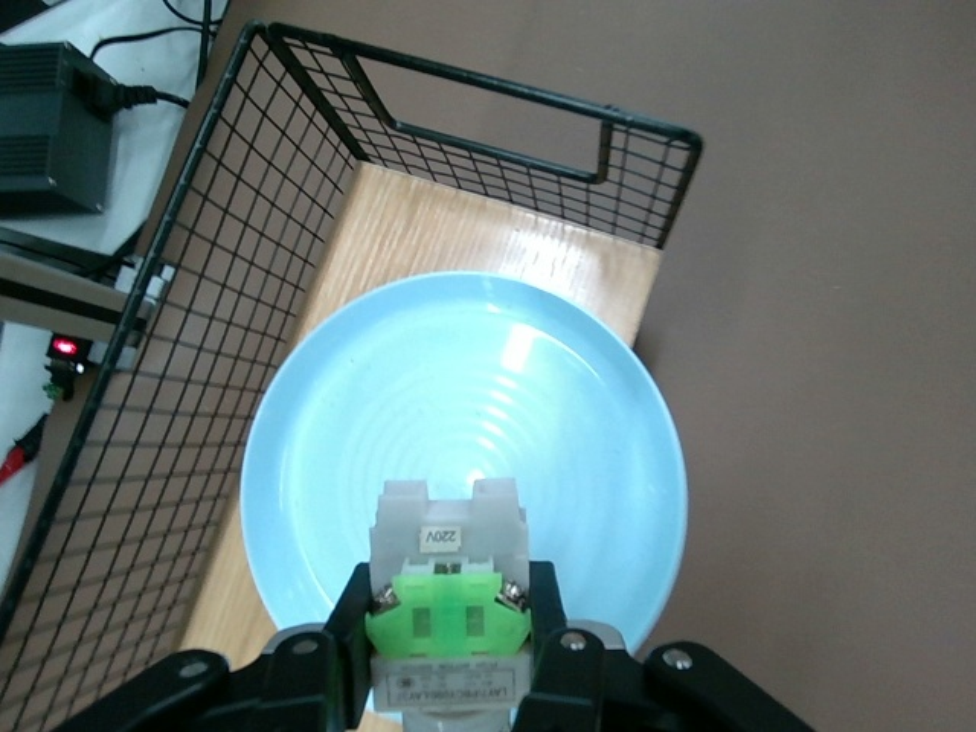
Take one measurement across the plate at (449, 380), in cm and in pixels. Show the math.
Physical size ≈ 18.3 cm
Opposite edges: (247, 443), (683, 467)
Size in pixels = √((683 − 247)² + (467 − 443)²) = 437 px
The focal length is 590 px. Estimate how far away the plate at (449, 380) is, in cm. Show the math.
Depth = focal length × physical size / size in pixels = 590 × 18.3 / 437 = 24.7 cm
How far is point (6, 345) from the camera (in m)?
0.483
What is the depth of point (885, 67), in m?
0.425
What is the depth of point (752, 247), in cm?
42.1
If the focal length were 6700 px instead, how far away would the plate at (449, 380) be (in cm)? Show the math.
Depth = focal length × physical size / size in pixels = 6700 × 18.3 / 437 = 280.6 cm
